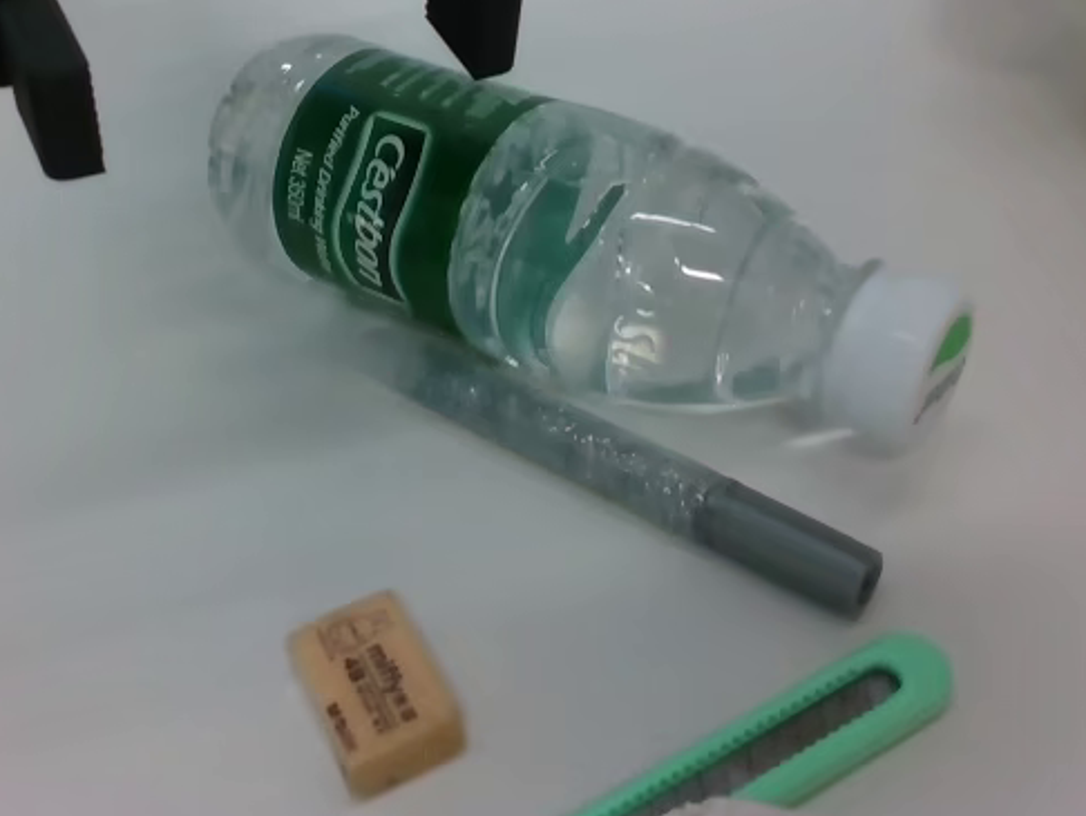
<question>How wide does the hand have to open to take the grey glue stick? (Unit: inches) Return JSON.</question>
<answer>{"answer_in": 0.6}</answer>
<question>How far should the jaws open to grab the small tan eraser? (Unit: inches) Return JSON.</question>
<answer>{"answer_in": 0.9}</answer>
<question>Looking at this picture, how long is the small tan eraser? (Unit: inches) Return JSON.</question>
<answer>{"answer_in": 1.3}</answer>
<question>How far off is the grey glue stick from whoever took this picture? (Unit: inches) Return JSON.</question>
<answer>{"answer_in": 10.7}</answer>
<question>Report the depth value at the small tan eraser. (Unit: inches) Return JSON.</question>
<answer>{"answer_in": 9.4}</answer>
